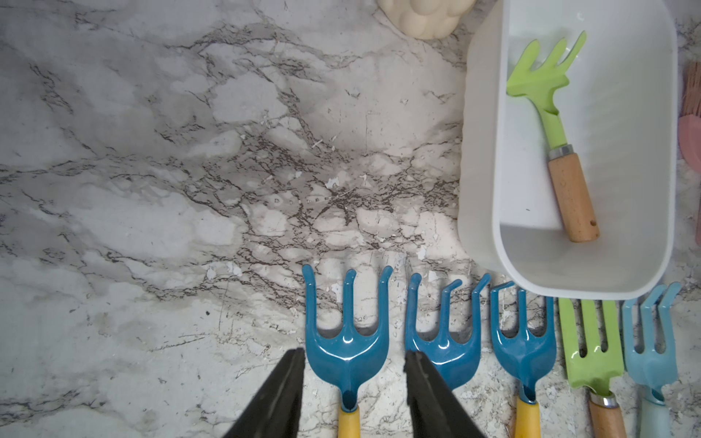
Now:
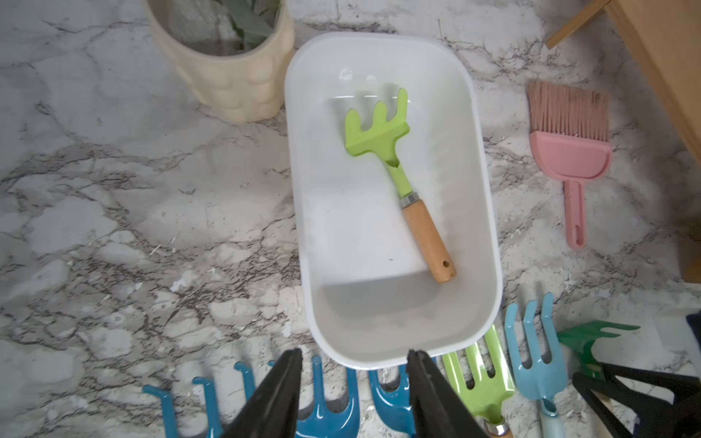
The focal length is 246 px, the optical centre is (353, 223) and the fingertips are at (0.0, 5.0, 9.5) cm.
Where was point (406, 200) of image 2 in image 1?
[558, 151]
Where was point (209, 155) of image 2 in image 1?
[377, 63]
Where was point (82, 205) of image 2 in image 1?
[260, 83]
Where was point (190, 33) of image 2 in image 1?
out of view
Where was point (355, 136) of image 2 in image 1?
[520, 76]
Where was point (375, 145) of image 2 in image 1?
[532, 90]
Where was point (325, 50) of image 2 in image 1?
out of view
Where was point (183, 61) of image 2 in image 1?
out of view
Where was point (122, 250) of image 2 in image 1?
[289, 136]
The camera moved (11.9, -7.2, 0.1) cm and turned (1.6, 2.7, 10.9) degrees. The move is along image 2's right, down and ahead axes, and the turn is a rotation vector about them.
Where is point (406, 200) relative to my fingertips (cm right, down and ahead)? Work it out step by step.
Same point in image 1: (558, 151)
Lens distortion: small
Without the rotation = (558, 151) rotated by (-1.6, -2.7, -10.9) degrees = (522, 126)
Shift in x = 522 - 406 = 116 px
Pixels from centre = 522 - 353 = 169 px
Depth = (focal length * move right - pixels from centre * move ahead) / shift = (246 * 11.9 - 169 * 0.1) / 116 = (2927.4 - 16.9) / 116 = 2910.5 / 116 = 25.1 cm
Right of the camera = (x - centre x) * depth / focal length = (406 - 353) * 25.1 / 246 = 5.4 cm
Down from the camera = (y - centre y) * depth / focal length = (200 - 223) * 25.1 / 246 = -2.3 cm
Offset = (right, down, depth) - fingertips = (5.4, -2.3, 25.1) - (0.0, 5.0, 9.5) = (5.4, -7.3, 15.6) cm
Between the fingers? no
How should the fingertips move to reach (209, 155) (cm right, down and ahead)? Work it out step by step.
Same point in image 1: (377, 63)
Lens distortion: small
Without the rotation = (377, 63) rotated by (-1.6, -2.7, -10.9) degrees = (336, 72)
Shift in x = 336 - 209 = 127 px
Pixels from centre = 336 - 353 = -17 px
Depth = (focal length * move right - pixels from centre * move ahead) / shift = (246 * 11.9 - (-17) * 0.1) / 127 = (2927.4 - (-1.7)) / 127 = 2929.1 / 127 = 23.1 cm
Right of the camera: about -13.6 cm
Down from the camera: about -6.0 cm
Offset = (right, down, depth) - fingertips = (-13.6, -6.0, 23.1) - (0.0, 5.0, 9.5) = (-13.6, -11.0, 13.6) cm
Between the fingers? no
